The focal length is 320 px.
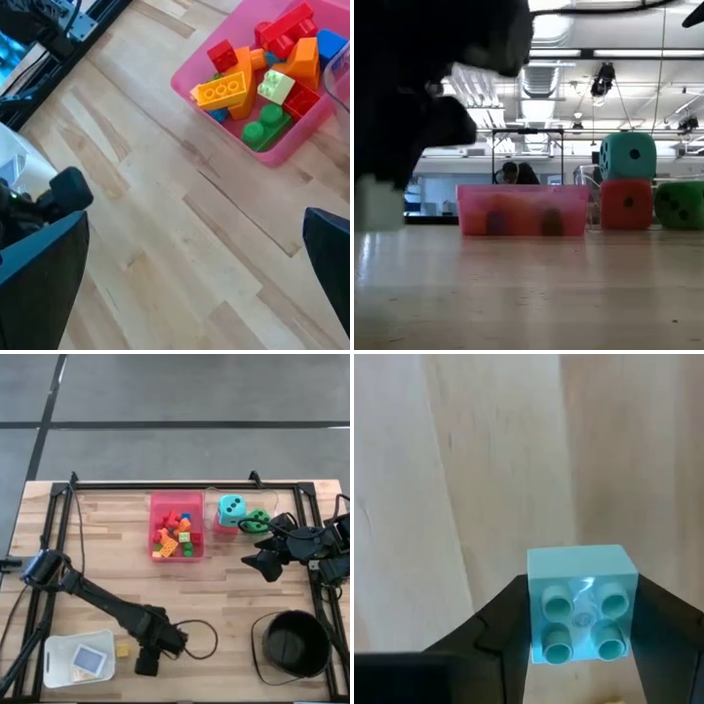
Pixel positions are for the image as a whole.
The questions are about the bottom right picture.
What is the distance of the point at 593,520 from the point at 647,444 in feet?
0.118

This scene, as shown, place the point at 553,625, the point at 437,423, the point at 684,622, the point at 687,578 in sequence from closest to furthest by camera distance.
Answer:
1. the point at 684,622
2. the point at 553,625
3. the point at 437,423
4. the point at 687,578

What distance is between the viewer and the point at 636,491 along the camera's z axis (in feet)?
0.409

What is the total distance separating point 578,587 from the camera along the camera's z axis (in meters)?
0.088

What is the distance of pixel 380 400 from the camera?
10.8 centimetres

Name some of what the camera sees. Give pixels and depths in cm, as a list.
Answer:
- pale teal four-stud brick (583, 618): 9.1 cm

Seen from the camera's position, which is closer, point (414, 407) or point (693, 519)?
point (414, 407)

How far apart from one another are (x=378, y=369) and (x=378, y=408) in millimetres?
12

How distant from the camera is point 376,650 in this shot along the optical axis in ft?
0.439

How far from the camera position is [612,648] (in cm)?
9.3

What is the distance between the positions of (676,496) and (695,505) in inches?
0.42

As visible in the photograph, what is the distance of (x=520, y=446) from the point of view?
0.116m

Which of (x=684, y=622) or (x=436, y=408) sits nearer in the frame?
(x=684, y=622)

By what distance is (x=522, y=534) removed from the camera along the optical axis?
0.125 m

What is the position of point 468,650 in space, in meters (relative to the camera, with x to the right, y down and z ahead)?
(-0.011, 0.023, 0.059)

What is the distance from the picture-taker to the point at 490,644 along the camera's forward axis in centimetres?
6.2

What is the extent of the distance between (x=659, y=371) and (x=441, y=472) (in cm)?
8.8

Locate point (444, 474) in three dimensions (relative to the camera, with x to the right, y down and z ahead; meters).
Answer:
(-0.030, -0.019, 0.116)
